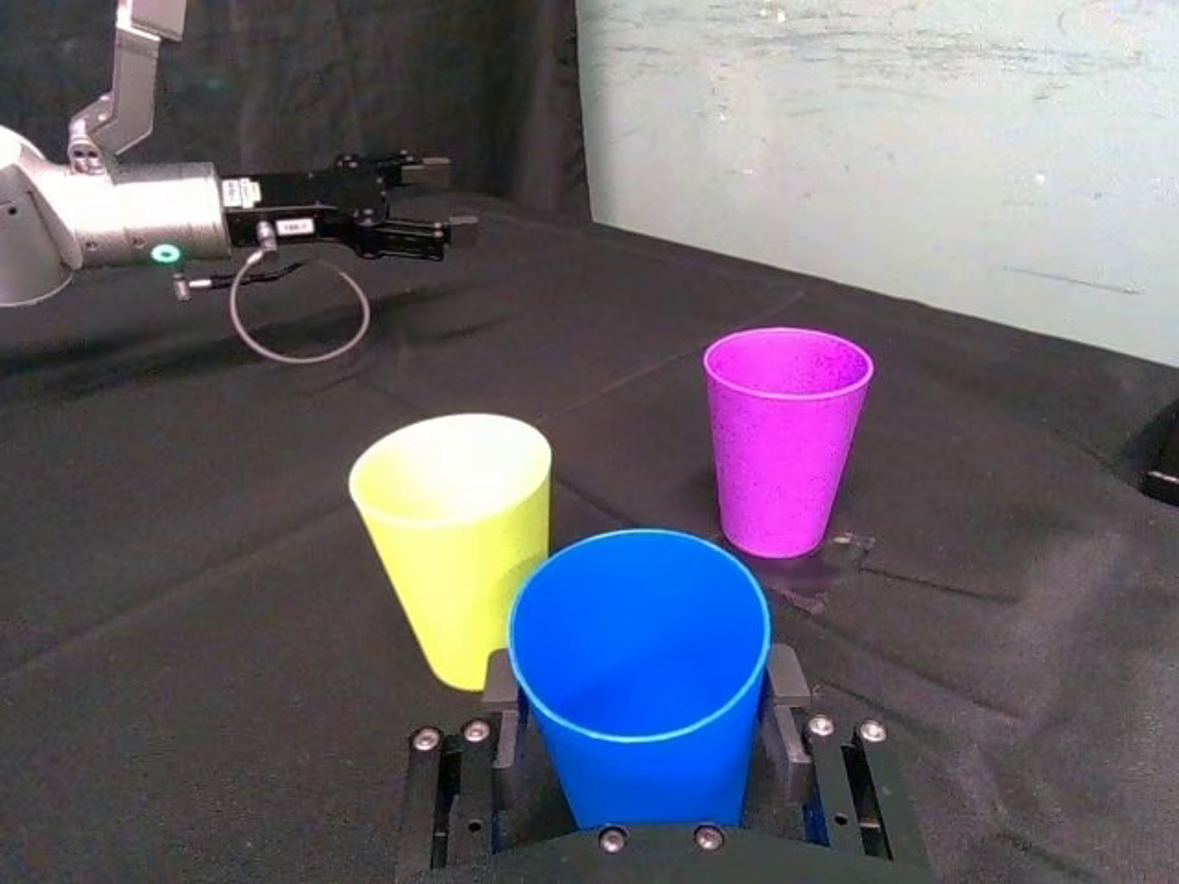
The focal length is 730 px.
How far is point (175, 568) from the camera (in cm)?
32.2
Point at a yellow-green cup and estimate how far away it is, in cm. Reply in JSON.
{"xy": [448, 492], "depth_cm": 26.3}
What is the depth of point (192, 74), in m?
0.755
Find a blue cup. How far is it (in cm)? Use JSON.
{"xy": [640, 627], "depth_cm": 19.2}
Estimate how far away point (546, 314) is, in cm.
56.0
